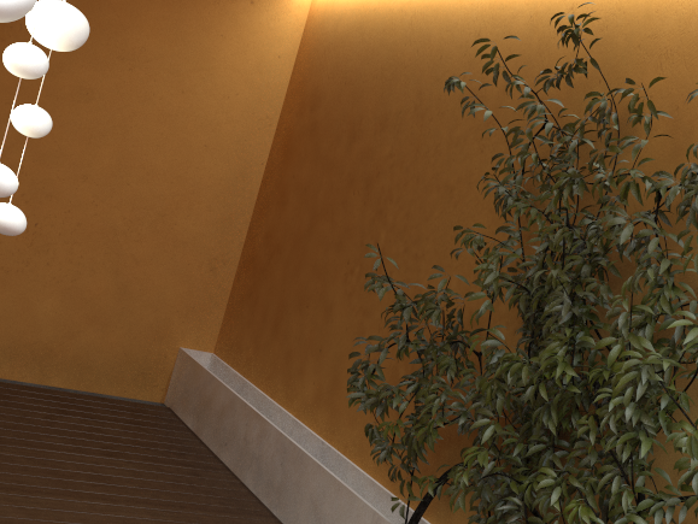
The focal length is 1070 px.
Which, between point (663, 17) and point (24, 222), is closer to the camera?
point (24, 222)

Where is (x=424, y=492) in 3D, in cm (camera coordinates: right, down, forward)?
(35, 106, 494)

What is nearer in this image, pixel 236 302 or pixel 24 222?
pixel 24 222

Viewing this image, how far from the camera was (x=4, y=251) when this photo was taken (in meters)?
6.61

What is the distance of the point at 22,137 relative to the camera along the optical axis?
257 inches

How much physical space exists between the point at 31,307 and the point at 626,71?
4096 millimetres

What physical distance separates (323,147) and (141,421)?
80.2 inches

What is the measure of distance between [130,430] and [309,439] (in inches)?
46.0

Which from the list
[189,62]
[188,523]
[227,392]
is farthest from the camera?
[189,62]

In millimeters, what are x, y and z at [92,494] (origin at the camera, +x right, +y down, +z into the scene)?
(-1226, 1110, 5142)

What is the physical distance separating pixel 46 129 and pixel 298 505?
372 cm

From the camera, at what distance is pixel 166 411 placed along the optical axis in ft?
23.2

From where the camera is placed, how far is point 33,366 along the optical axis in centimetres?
683

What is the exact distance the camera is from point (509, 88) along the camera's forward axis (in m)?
5.03

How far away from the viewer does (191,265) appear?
7.19 metres

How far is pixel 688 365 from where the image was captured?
376cm

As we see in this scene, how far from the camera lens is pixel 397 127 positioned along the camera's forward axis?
5.86m

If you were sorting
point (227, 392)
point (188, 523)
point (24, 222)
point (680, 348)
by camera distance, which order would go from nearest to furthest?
point (24, 222), point (680, 348), point (188, 523), point (227, 392)

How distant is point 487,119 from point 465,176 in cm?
29

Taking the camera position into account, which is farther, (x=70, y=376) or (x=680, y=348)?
(x=70, y=376)

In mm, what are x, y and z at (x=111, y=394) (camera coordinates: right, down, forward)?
(-1572, 876, 7108)

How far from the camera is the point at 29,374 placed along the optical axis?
22.4 ft

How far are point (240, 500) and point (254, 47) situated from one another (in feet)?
9.97
